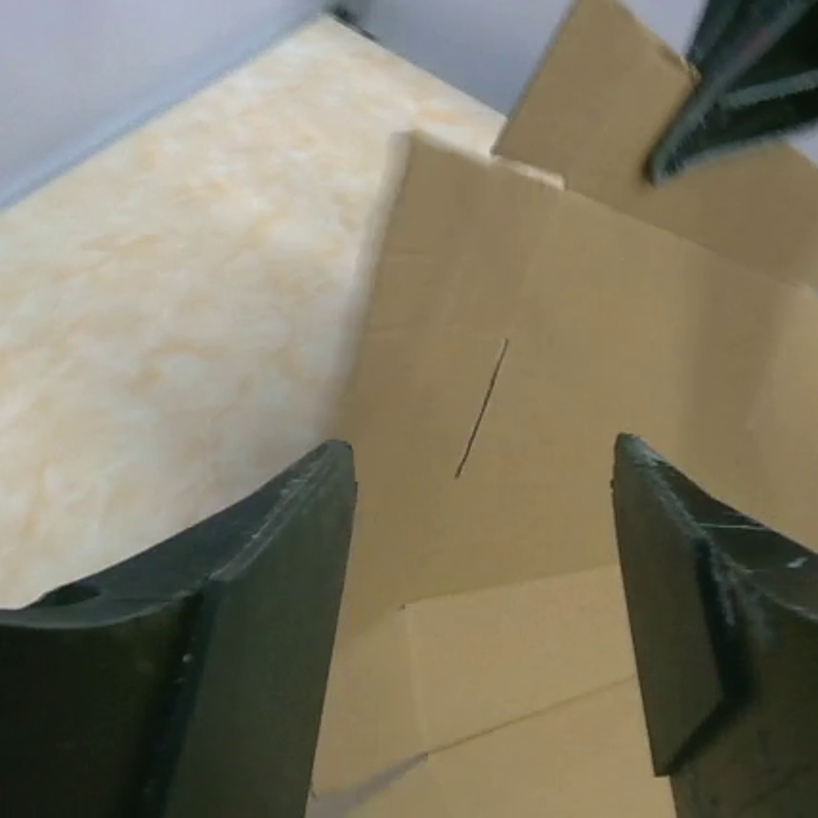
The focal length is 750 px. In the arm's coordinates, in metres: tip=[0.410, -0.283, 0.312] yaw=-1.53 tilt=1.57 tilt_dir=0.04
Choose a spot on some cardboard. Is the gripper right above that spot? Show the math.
Cardboard: at (545, 322)
Where the gripper would land: (328, 765)
Gap right in the image ≈ 0.047 m
Gap up in the image ≈ 0.120 m
Image right, in the arm's axes = (cos(yaw), sin(yaw)) = (cos(-1.53), sin(-1.53)) = (0.041, -0.999)
Image up, in the arm's axes = (-sin(yaw), cos(yaw)) = (0.999, 0.041)
Move = gap right × image right + gap up × image up = 0.047 × (0.041, -0.999) + 0.120 × (0.999, 0.041) = (0.122, -0.042) m
Target = tip + move = (0.410, -0.283) + (0.122, -0.042) = (0.532, -0.325) m
Distance to move = √(0.122² + (-0.042)²) = 0.129 m
Lined up (within 0.02 m)? 0.129 ≥ 0.02, so no
